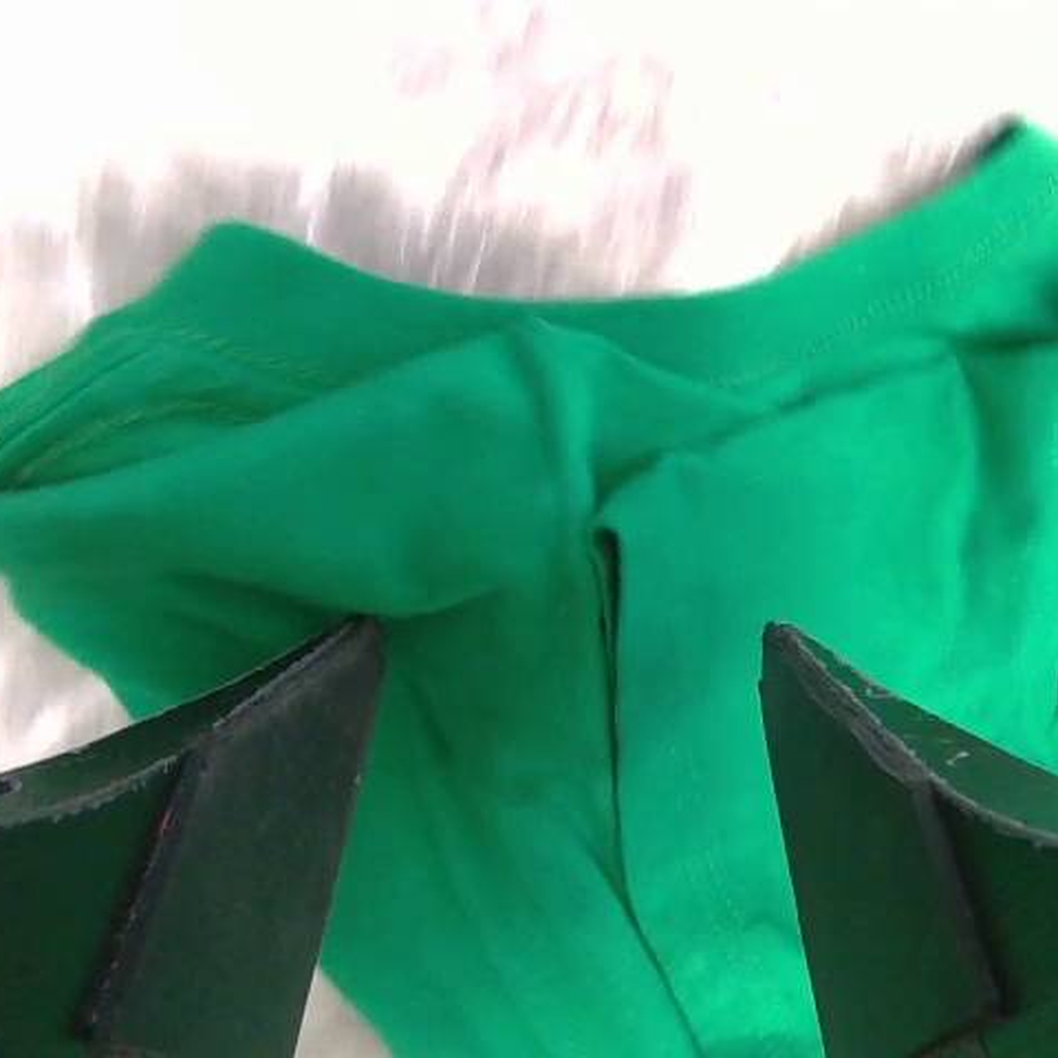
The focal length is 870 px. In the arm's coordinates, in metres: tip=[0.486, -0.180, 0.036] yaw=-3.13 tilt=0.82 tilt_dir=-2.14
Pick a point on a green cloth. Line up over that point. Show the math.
Green cloth: pixel (880, 446)
Spot straight below the gripper: (528, 613)
Offset right in the picture ~ 0.085 m
Offset up in the picture ~ 0.027 m
Picture right, in the arm's axes = (cos(yaw), sin(yaw)) = (cos(-3.13), sin(-3.13)) = (-1.000, -0.012)
Picture up, in the arm's axes = (-sin(yaw), cos(yaw)) = (0.012, -1.000)
Move = offset right * picture right + offset up * picture up = 0.085 * (-1.000, -0.012) + 0.027 * (0.012, -1.000) = (-0.085, -0.028) m
Goal = tip + move = (0.486, -0.180) + (-0.085, -0.028) = (0.401, -0.208) m
Distance to move = sqrt((-0.085)**2 + (-0.028)**2) = 0.089 m
Already lined up (within 0.02 m)? 0.089 >= 0.02, so no
